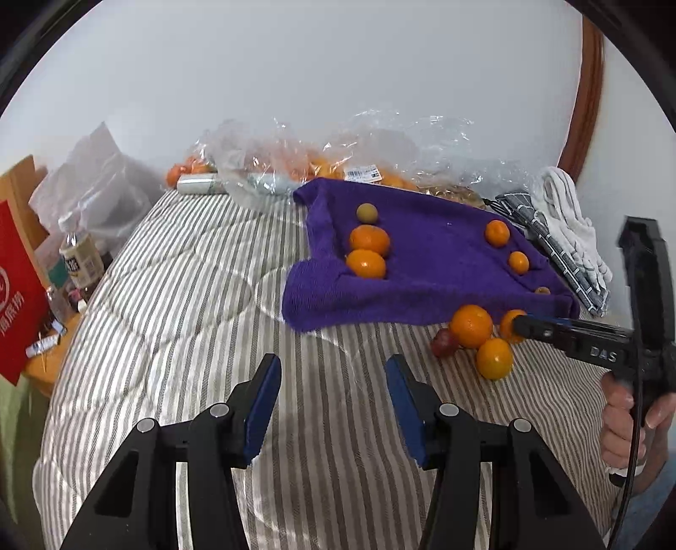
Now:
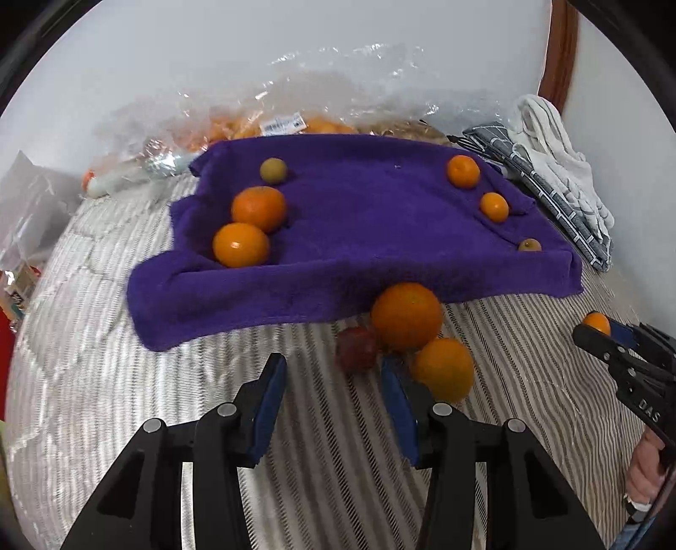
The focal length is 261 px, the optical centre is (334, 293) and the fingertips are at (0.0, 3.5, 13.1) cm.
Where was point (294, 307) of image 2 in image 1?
[409, 312]
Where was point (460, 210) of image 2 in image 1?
[495, 263]
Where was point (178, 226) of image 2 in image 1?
[319, 241]
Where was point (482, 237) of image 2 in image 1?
[510, 283]
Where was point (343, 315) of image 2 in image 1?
[432, 322]
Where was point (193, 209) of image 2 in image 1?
[331, 232]
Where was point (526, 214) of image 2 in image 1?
[541, 269]
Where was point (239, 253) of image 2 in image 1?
[368, 270]
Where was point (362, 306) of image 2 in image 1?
[444, 318]
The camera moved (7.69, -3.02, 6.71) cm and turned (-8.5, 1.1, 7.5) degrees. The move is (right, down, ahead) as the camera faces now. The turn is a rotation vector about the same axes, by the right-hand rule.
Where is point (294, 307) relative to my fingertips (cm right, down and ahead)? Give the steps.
In image 1: (409, 312)
Lens distortion: small
Corrected for the turn = (409, 312) rotated by (8.5, -1.1, -7.5) degrees = (403, 264)
Shift in x = 403 - 294 = 109 px
Pixels from centre = 403 - 334 = 69 px
Depth = (focal length * move right - pixels from centre * move ahead) / shift = (261 * 7.69 - 69 * 6.71) / 109 = (2007.09 - 462.99) / 109 = 1544.1 / 109 = 14.2 cm
Right of the camera = (x - centre x) * depth / focal length = (294 - 334) * 14.2 / 261 = -2.2 cm
Down from the camera = (y - centre y) * depth / focal length = (307 - 293) * 14.2 / 261 = 0.8 cm
Offset = (right, down, depth) - fingertips = (-2.2, 0.8, 14.2) - (0.0, 3.5, 13.1) = (-2.2, -2.7, 1.1) cm
Between the fingers? no
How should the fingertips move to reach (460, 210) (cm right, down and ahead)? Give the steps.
In image 1: (495, 263)
Lens distortion: too large to triangulate
Depth: about 23.5 cm
Right of the camera: about 13.0 cm
Down from the camera: about -8.4 cm
Offset = (right, down, depth) - fingertips = (13.0, -8.4, 23.5) - (0.0, 3.5, 13.1) = (13.0, -11.9, 10.4) cm
Between the fingers? no
